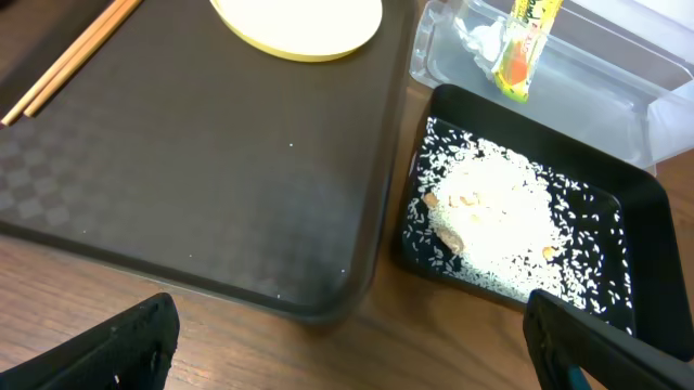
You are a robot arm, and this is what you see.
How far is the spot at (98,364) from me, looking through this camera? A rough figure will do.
roughly 7 cm
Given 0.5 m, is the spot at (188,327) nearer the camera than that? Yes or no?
yes
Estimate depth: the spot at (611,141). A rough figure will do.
roughly 42 cm
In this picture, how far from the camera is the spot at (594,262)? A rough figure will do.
roughly 34 cm
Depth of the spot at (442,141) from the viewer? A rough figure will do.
roughly 36 cm
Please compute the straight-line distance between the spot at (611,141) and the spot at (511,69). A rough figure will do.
roughly 17 cm
